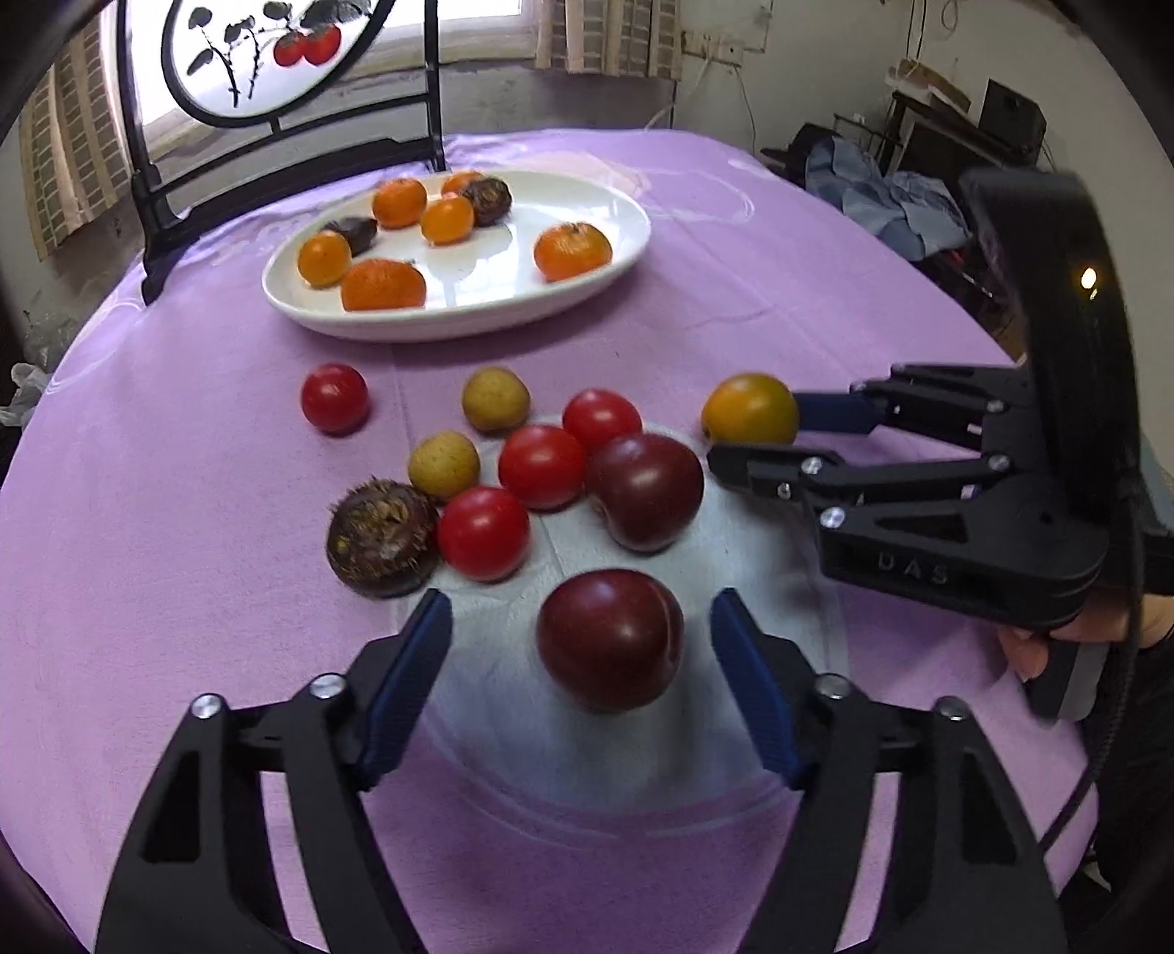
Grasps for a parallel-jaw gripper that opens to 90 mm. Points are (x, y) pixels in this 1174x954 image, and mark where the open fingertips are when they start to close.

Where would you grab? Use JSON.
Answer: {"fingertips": [[296, 409], [390, 414]]}

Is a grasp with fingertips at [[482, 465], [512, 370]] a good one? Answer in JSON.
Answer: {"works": false, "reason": "blocked"}

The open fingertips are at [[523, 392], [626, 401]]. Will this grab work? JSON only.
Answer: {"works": false, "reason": "finger_hits_object"}

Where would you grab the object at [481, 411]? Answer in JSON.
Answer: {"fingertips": [[441, 420], [555, 406]]}

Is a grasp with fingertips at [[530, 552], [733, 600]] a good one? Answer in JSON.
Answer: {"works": false, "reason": "slips"}

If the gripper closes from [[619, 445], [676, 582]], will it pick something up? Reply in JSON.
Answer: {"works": true}

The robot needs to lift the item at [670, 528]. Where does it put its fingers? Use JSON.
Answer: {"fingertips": [[555, 483], [720, 535]]}

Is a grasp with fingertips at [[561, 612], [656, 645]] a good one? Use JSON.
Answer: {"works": false, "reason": "too_narrow"}

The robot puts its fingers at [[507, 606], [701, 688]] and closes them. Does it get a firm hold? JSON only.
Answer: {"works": true}

